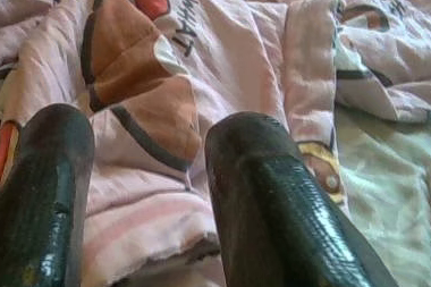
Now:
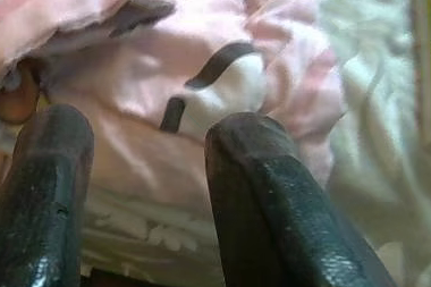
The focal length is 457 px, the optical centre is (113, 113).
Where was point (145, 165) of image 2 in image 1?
out of view
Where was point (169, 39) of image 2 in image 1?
hidden
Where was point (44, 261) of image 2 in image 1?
on the gripper
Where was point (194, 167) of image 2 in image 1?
out of view
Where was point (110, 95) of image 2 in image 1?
out of view
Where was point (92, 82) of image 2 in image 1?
out of view
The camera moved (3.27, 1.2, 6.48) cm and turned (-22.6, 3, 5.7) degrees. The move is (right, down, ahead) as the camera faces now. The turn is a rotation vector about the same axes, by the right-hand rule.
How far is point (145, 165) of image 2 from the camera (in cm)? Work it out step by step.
Same point in image 1: out of view, so can't triangulate
Depth by eye ~ 24.2 cm
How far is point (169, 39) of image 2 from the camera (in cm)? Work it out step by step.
Same point in image 1: hidden, so can't triangulate
Depth by eye ~ 24.0 cm
